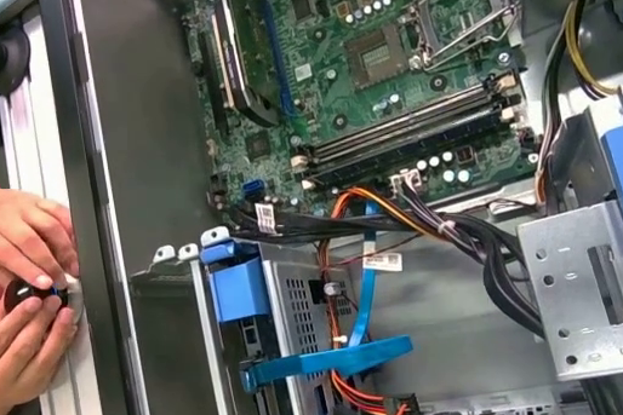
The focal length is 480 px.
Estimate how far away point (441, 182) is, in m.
0.34
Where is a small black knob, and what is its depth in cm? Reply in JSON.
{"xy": [19, 290], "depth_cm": 47.6}
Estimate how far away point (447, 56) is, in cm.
33.6
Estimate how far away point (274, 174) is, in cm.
39.4
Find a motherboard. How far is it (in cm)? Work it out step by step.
Pixel: (343, 81)
Endpoints: (202, 103), (518, 68)
Apparent span = √((518 − 202)² + (103 − 68)²) = 318 px
Actual span ≈ 25.3 cm
Distance from the camera = focal length × actual span / apparent span = 480 × 25.3 / 318 = 38.2 cm
